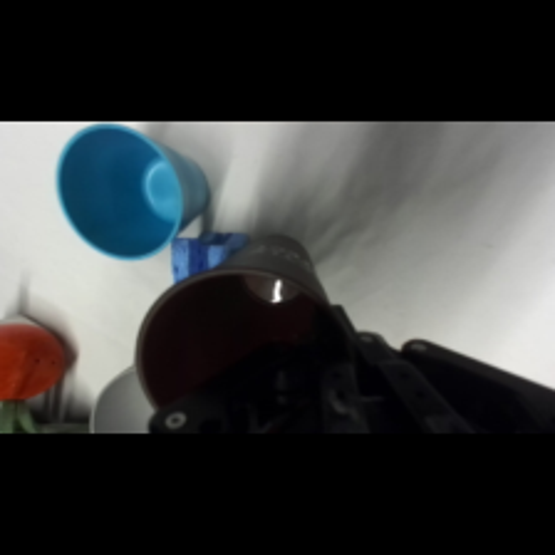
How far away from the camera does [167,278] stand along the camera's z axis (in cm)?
28.1

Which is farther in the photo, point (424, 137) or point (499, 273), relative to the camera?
point (499, 273)

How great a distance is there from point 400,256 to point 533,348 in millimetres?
147

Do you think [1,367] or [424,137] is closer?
[424,137]

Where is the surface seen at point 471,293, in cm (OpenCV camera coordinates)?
(16.4, 1.0, 25.3)

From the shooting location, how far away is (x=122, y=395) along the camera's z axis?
10.91 inches

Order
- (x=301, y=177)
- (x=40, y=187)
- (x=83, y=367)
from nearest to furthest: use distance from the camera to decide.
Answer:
(x=301, y=177) < (x=40, y=187) < (x=83, y=367)

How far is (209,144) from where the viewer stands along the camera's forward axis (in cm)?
23.8

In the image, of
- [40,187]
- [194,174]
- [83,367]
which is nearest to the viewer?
[194,174]

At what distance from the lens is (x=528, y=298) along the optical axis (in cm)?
25.0

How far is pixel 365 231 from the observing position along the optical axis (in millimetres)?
246

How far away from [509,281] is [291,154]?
0.676 ft

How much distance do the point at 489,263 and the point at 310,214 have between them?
151 mm

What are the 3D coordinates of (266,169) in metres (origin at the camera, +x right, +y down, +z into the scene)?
(-0.010, -0.089, 0.239)

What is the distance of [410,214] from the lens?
0.238 meters

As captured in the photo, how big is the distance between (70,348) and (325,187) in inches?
12.15

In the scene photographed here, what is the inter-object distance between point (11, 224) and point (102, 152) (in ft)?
0.534

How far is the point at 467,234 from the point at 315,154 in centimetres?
13.5

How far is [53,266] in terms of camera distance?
291 millimetres

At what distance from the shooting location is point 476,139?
0.711 ft

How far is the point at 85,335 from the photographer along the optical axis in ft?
1.025

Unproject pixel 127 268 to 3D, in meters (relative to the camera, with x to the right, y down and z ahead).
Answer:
(-0.142, -0.012, 0.282)

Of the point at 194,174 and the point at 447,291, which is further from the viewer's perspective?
the point at 447,291
